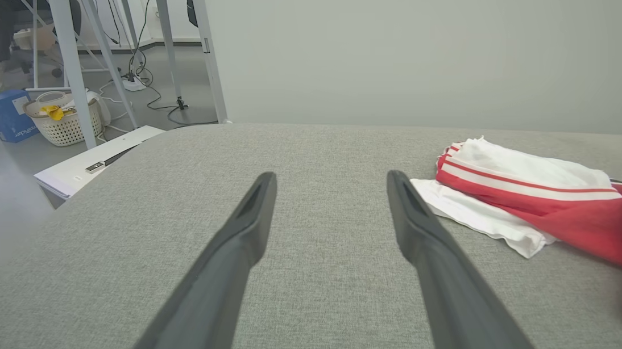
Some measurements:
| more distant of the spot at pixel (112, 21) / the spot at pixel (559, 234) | the spot at pixel (112, 21) |
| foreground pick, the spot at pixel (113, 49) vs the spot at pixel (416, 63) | the spot at pixel (416, 63) |
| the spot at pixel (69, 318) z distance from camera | 198 mm |
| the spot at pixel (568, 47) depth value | 497 mm |
